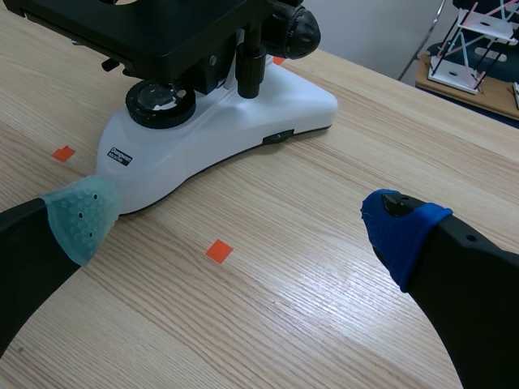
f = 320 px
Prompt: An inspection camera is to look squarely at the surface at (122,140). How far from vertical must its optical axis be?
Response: around 23°

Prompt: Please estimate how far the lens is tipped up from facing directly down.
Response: around 34°

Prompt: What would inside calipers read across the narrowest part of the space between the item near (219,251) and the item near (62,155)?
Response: around 0.20 m

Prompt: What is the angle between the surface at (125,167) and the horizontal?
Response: around 21°

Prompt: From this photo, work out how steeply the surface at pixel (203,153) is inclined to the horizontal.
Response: around 87°

